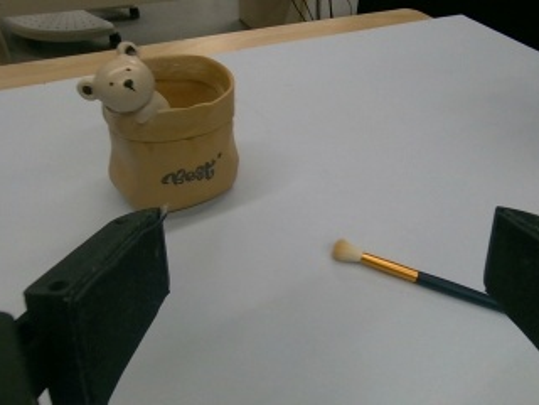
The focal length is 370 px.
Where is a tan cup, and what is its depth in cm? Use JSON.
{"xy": [176, 154], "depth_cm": 21.1}
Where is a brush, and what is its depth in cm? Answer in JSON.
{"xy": [349, 253], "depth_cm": 22.7}
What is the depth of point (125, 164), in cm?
21.6
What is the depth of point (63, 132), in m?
0.294
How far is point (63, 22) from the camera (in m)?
1.575
